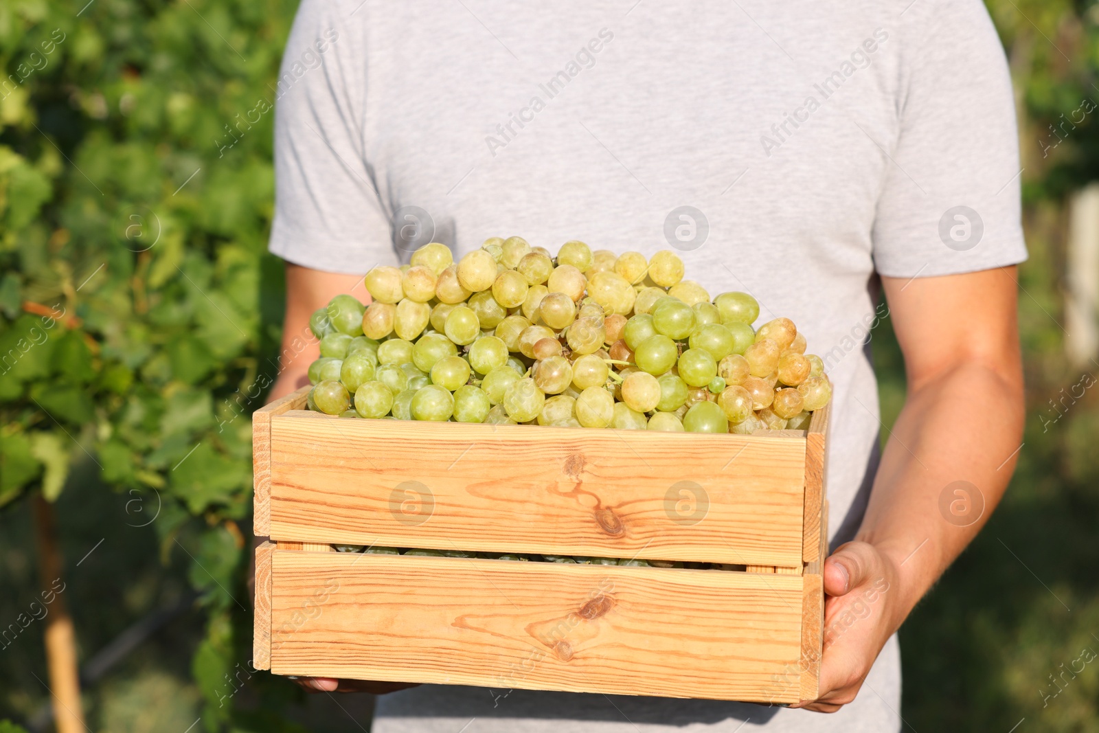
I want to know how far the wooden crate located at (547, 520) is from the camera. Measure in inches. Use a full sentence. The photo places the wooden crate located at (547, 520) at a depth of 36.6 in.
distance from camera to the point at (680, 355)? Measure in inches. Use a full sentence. The scene depth at the point at (680, 355) is 37.9 in.
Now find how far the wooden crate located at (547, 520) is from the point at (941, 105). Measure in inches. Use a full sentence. The estimated distance from the wooden crate located at (547, 520) to the point at (941, 105) is 18.7 in.
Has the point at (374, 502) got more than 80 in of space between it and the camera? No.
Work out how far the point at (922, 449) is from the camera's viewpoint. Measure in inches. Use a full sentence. The point at (922, 449) appears at a camera distance of 44.4 in.
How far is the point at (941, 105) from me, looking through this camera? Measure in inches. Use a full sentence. The point at (941, 105) lies at roughly 44.2 in from the camera.
